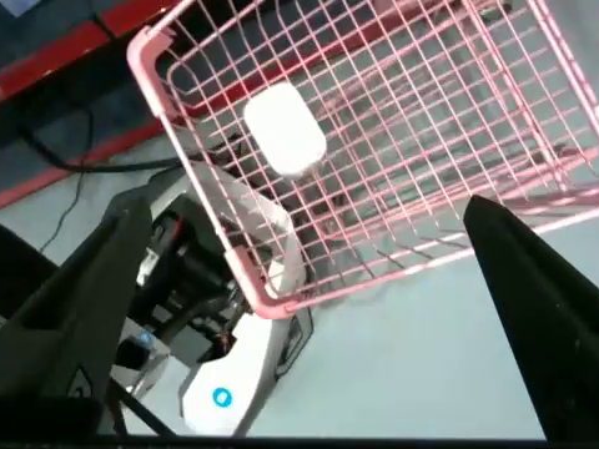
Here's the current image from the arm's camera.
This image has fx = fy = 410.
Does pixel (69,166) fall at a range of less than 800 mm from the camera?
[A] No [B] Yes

[A] No

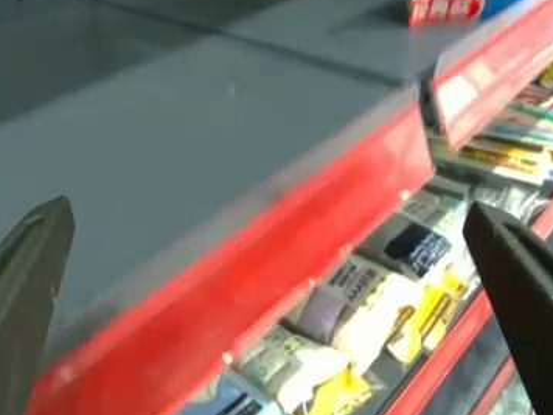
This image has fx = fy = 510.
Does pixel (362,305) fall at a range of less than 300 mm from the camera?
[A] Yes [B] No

[B] No

